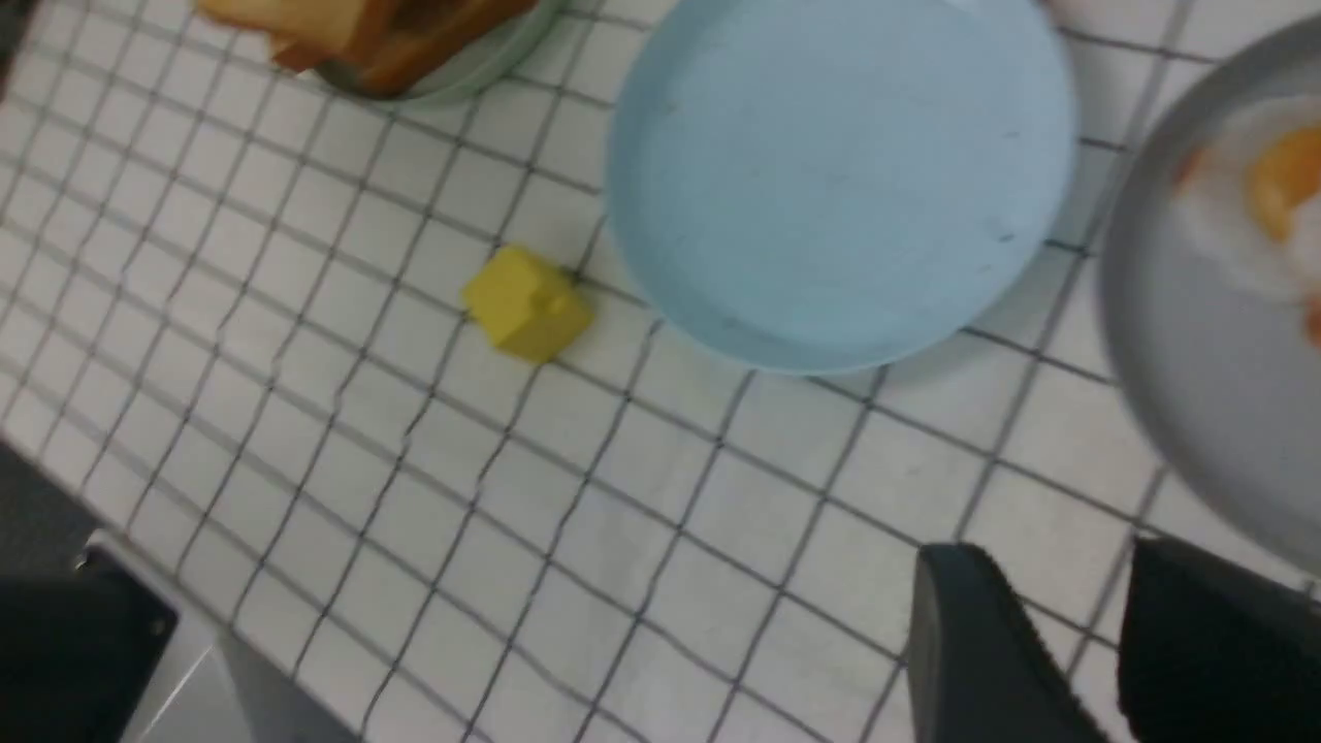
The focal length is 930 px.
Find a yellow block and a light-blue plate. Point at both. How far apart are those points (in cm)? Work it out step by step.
Yellow block: pixel (529, 311), depth ≈ 38.6 cm
Light-blue plate: pixel (846, 130), depth ≈ 37.6 cm
Offset across the image ≈ 14.7 cm
Depth offset = 38.6 - 37.6 = 1.0 cm
Distance = sqrt(offset across the image^2 + depth offset^2) = sqrt(14.7^2 + 1.0^2) = 14.7 cm
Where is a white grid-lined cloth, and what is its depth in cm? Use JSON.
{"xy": [571, 550], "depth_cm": 39.4}
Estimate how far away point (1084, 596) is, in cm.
30.9
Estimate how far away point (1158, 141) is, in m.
0.316
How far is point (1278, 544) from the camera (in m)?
0.281
